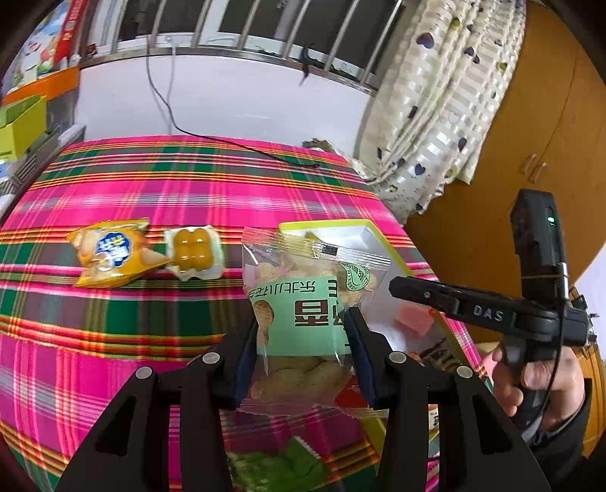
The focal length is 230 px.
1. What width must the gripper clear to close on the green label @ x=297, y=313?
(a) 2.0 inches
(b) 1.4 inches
b
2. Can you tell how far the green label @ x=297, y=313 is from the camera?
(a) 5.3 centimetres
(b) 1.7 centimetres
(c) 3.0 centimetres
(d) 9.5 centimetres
d
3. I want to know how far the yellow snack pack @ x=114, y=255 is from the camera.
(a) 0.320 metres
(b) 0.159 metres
b
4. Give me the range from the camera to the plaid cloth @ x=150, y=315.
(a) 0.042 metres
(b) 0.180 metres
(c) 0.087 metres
b
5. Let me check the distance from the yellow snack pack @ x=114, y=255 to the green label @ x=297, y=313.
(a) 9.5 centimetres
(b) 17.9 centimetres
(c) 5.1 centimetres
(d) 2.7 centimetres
b
